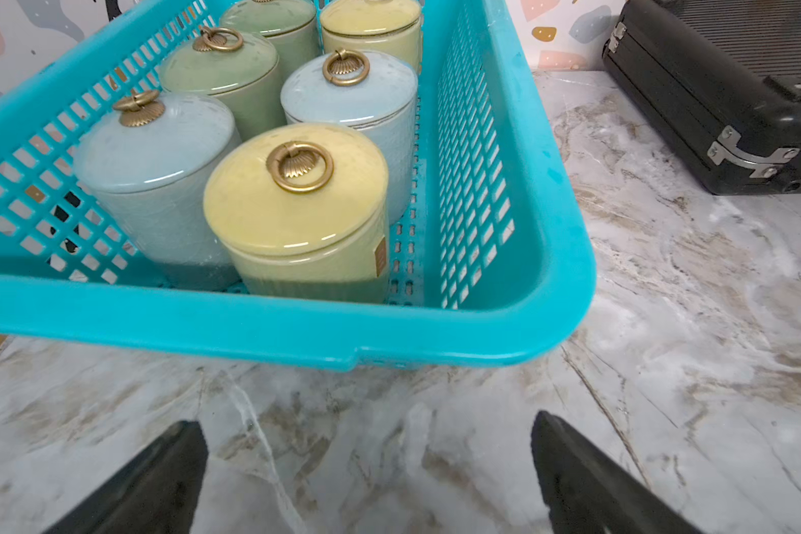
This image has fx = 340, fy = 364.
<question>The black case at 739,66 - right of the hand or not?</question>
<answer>Yep</answer>
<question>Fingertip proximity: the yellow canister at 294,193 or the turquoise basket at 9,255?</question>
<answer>The yellow canister</answer>
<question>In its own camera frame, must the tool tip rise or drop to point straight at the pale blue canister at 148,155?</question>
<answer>Up</answer>
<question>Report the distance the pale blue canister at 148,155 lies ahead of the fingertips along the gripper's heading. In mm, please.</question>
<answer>98 millimetres</answer>
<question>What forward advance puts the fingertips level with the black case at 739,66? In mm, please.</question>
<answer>191 millimetres</answer>
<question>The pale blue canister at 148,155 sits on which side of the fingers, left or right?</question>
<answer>Left</answer>
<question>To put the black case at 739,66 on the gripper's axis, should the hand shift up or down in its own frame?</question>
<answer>Up</answer>
